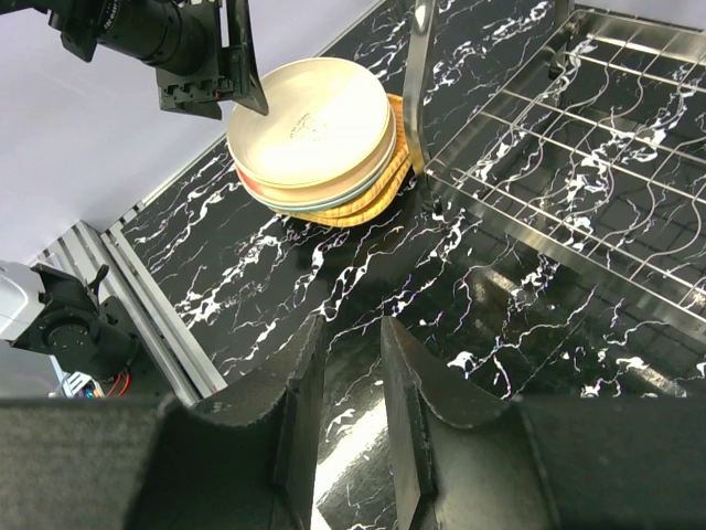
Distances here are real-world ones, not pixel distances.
What's the spatial distance between the point at (303, 466) and the point at (85, 69)?
Approximately 72.0 centimeters
Report the depth value at the point at (662, 202).
Approximately 43.2 centimeters
What's the distance to the point at (253, 200) from the camera position?
Approximately 61.6 centimeters
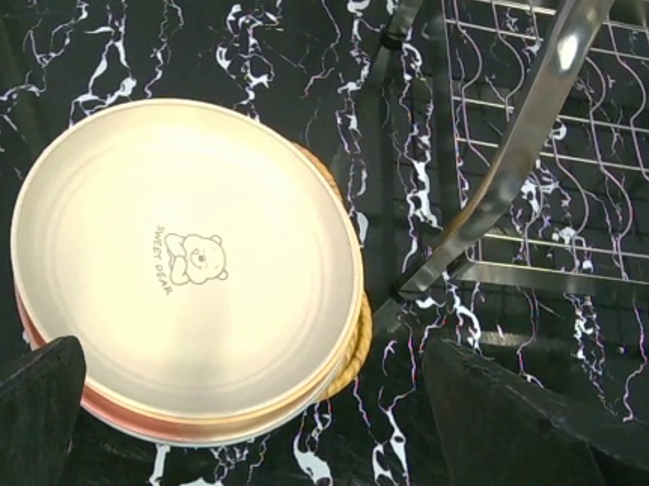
What's the spatial distance between the point at (312, 221) and the point at (181, 366)?
Approximately 12.4 centimeters
Report the depth value at the point at (312, 221).
Approximately 37.6 centimeters
What's the distance to the point at (36, 273) from the camera position?
Approximately 28.8 centimeters
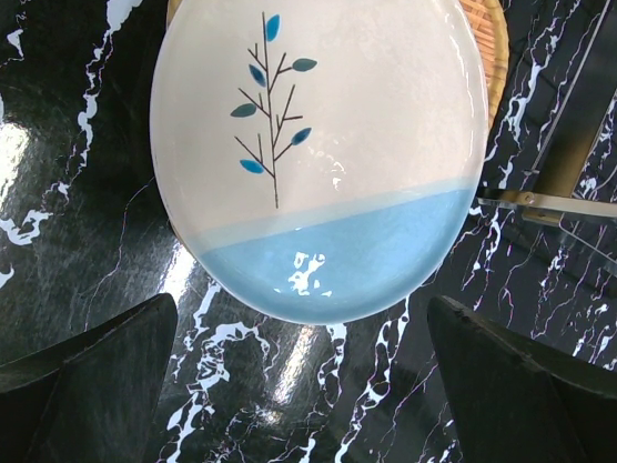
What's the spatial distance between the point at (426, 44) and the point at (117, 225)?
Approximately 19.9 centimeters
Report the depth value at the point at (244, 127).
Approximately 20.9 centimeters
What's the distance to the point at (117, 225) from the camera position?
Approximately 24.2 centimeters
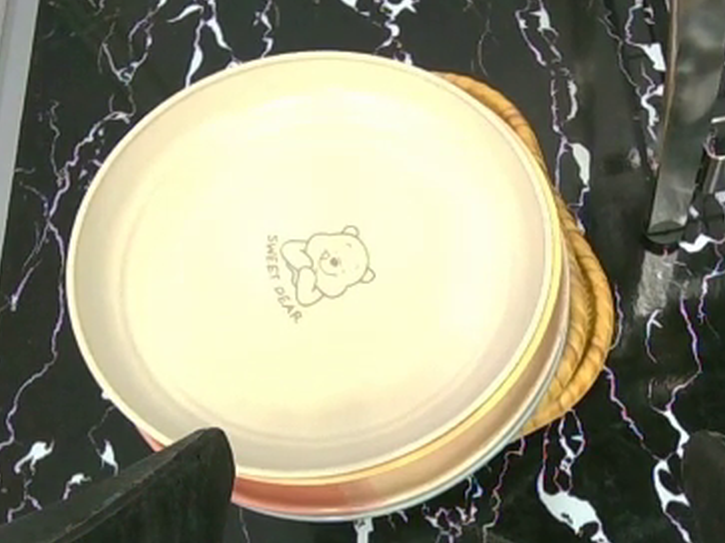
What's the spatial distance between the point at (346, 34) and the point at (168, 328)?
Approximately 24.6 centimeters
Report the depth value at the point at (632, 500).
Approximately 34.1 centimeters
What's the distance to the point at (346, 34) from the camera position?
Approximately 50.2 centimeters
